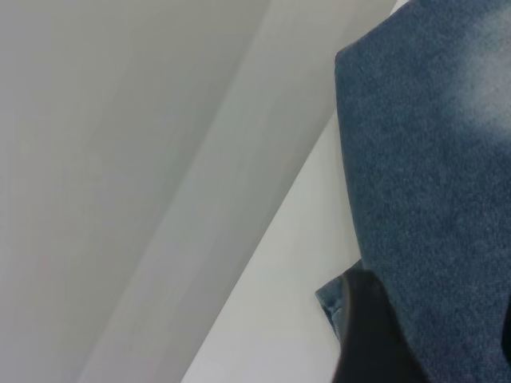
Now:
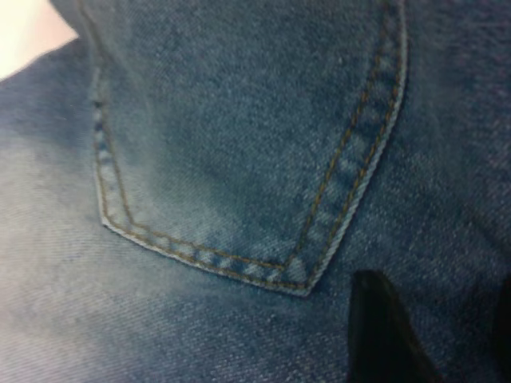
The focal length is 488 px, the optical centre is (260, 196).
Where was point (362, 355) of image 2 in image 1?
on the gripper
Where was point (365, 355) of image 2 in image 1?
on the gripper
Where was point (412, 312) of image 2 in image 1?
moved
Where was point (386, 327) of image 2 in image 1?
on the gripper
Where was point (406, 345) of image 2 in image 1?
on the gripper
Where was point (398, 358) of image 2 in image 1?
on the gripper
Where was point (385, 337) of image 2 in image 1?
on the gripper
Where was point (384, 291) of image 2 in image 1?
on the gripper
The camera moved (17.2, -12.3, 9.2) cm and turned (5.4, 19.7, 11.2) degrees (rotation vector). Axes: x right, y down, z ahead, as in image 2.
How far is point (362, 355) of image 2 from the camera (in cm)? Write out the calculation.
In image 1: it moves with the camera, so can't triangulate
Depth by eye ~ 8.6 cm
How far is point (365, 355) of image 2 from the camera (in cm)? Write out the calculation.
In image 1: it moves with the camera, so can't triangulate
Depth by eye ~ 8.6 cm
